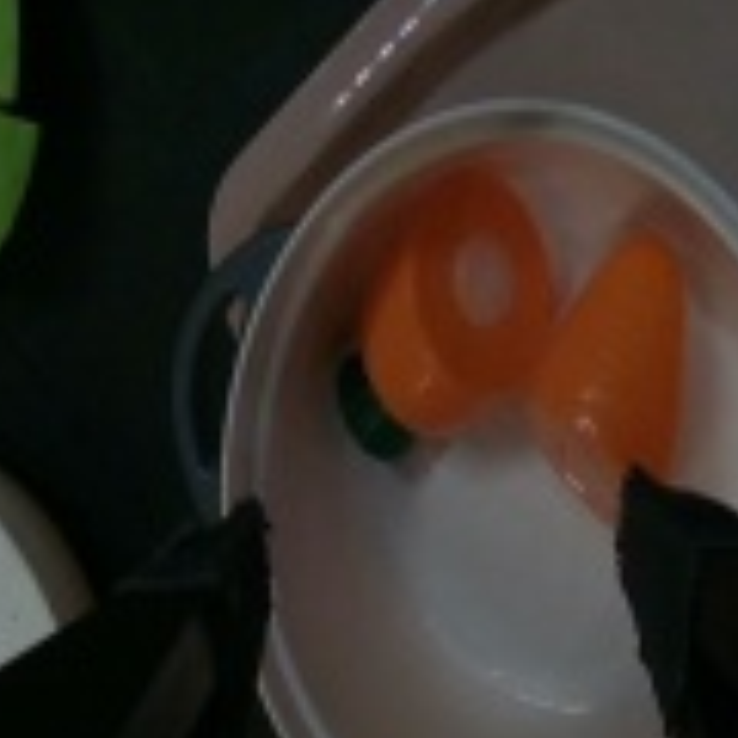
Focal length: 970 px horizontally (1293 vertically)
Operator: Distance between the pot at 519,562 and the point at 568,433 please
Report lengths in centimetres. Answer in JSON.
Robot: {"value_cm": 4.1}
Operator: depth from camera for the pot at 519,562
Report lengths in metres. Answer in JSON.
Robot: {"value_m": 0.225}
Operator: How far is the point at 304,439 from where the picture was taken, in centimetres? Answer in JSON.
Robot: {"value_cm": 21.0}
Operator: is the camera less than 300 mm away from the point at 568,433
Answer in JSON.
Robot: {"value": true}
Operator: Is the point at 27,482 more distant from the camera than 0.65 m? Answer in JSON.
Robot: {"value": false}
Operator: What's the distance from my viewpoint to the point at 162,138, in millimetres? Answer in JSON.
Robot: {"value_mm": 249}
